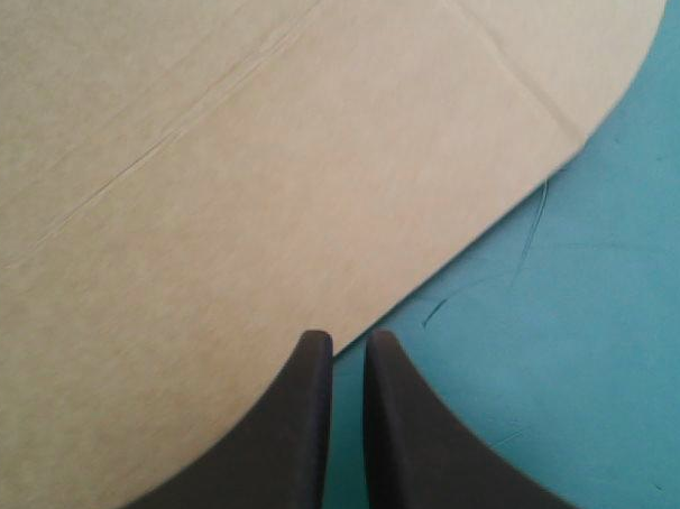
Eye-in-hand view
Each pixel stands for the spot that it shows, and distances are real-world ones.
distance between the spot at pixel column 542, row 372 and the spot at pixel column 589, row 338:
19 mm
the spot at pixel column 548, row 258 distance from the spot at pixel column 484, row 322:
30 mm
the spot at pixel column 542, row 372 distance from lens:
178 mm
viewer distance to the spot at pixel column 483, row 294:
184 mm
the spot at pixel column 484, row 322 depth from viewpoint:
182 mm
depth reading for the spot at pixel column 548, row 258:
184 mm
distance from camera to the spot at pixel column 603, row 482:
171 mm
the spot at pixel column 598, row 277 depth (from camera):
182 mm
